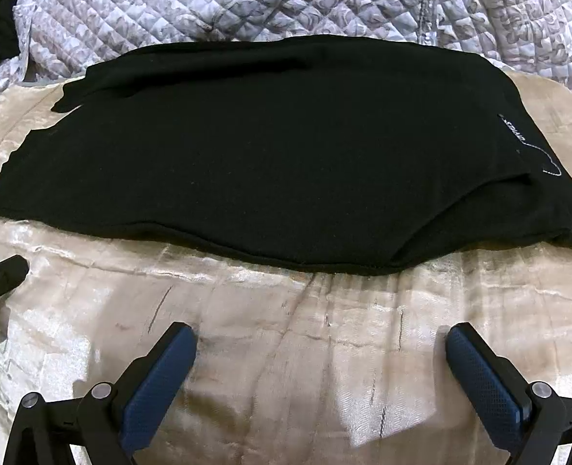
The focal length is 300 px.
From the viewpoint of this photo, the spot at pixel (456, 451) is 7.1 centimeters away.
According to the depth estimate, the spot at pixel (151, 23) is 35.2 centimeters from the camera.
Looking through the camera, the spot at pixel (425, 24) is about 31.2 centimeters away.
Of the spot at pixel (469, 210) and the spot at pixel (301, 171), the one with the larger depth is the spot at pixel (301, 171).
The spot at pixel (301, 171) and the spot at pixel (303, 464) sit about 13.6 centimeters from each other.
